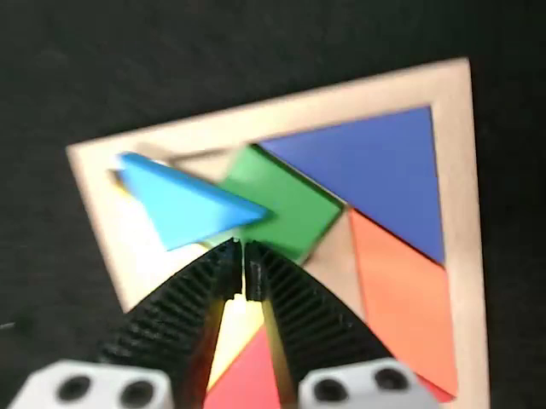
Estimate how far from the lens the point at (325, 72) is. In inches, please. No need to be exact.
5 in
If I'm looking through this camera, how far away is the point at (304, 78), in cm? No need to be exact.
12 cm
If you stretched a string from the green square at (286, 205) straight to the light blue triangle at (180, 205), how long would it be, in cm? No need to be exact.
4 cm
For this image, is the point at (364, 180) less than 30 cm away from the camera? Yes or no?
Yes
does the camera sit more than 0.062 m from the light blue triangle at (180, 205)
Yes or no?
Yes
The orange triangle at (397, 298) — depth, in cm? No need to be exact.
14 cm
